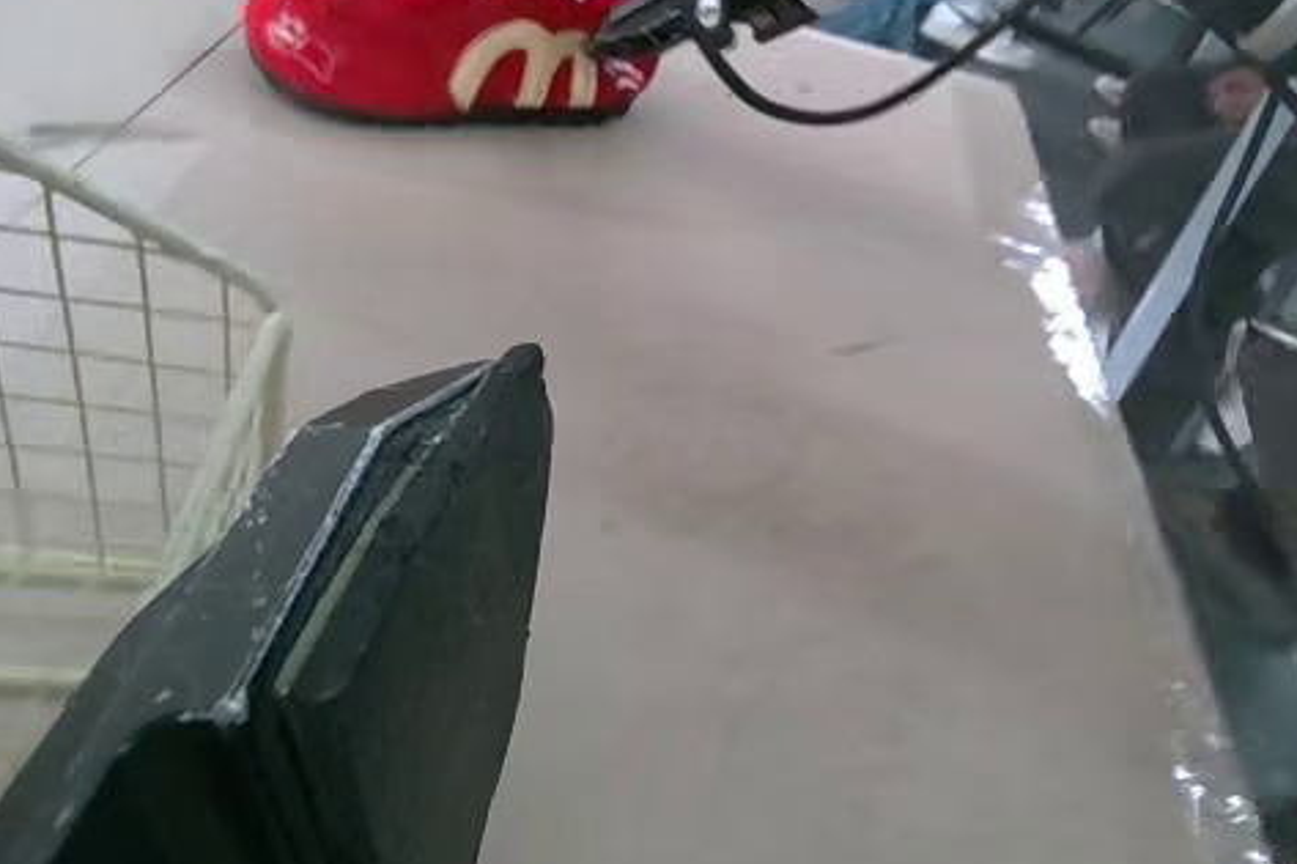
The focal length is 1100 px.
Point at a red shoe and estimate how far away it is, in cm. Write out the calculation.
Pixel: (388, 45)
Edges: (248, 39), (591, 33)
Span in the image = sqrt((591 - 248)^2 + (39 - 33)^2) = 343 px
Real span: about 13.0 cm
Depth = focal length * real span / span in the image = 1100 * 13.0 / 343 = 41.7 cm
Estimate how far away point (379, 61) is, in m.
0.42
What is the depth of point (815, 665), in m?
0.28
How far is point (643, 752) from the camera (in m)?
0.24
